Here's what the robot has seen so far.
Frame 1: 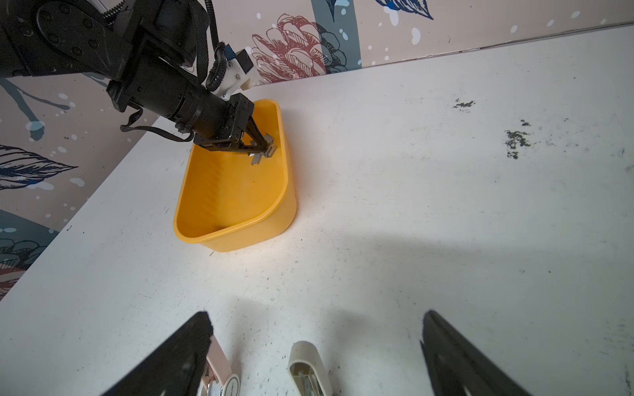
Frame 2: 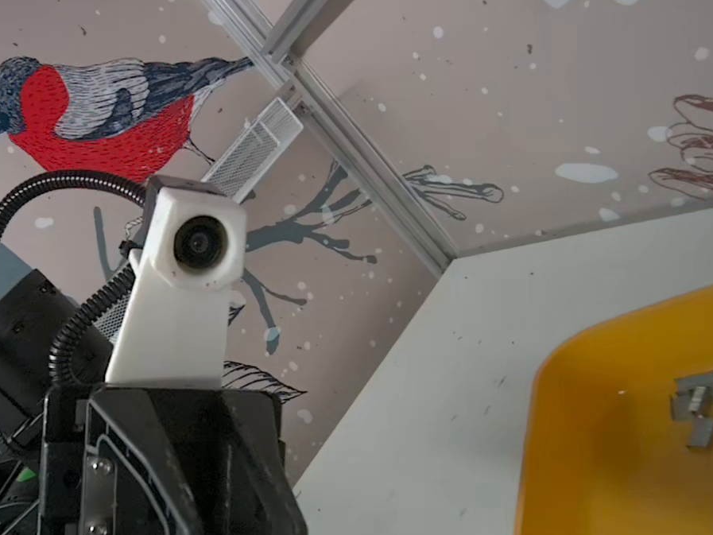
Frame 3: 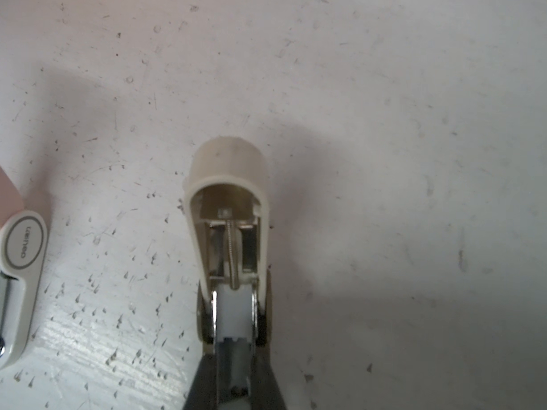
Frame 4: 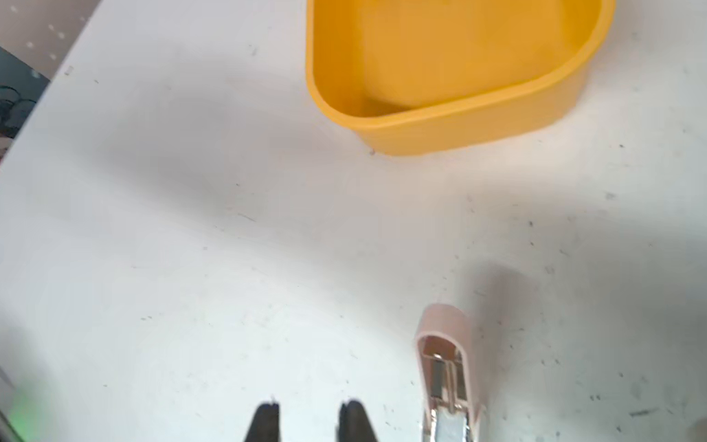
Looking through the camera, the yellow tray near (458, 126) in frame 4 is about 25.5 cm away.
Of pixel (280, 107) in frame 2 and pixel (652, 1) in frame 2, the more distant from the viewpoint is pixel (280, 107) in frame 2.
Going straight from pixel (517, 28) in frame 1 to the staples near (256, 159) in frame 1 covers 51.7 cm.
